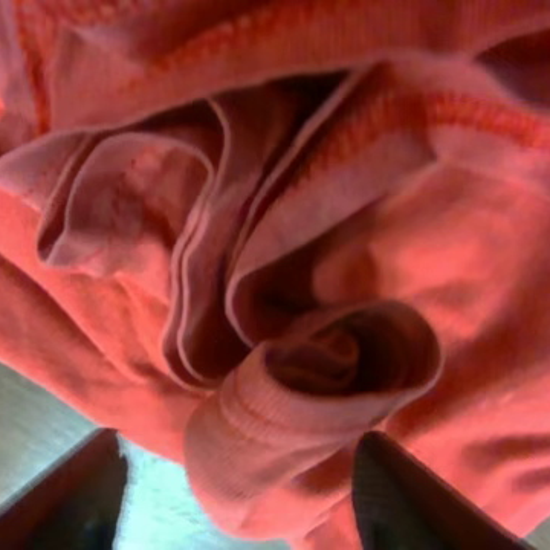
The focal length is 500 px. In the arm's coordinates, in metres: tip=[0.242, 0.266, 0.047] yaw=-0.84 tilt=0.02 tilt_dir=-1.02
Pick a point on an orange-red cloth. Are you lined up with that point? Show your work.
Orange-red cloth: at (335, 219)
Where the gripper would land: (235, 455)
Error right in the image ≈ 0.017 m
Error up in the image ≈ 0.043 m
Image right, in the arm's axes = (cos(yaw), sin(yaw)) = (cos(-0.84), sin(-0.84)) = (0.667, -0.745)
Image up, in the arm's axes = (-sin(yaw), cos(yaw)) = (0.745, 0.667)
Move = error right × image right + error up × image up = 0.017 × (0.667, -0.745) + 0.043 × (0.745, 0.667) = (0.043, 0.016) m
Target = tip + move = (0.242, 0.266) + (0.043, 0.016) = (0.285, 0.282) m
Distance to move = √(0.043² + 0.016²) = 0.046 m
Lined up (within 0.02 m)? 0.046 ≥ 0.02, so no
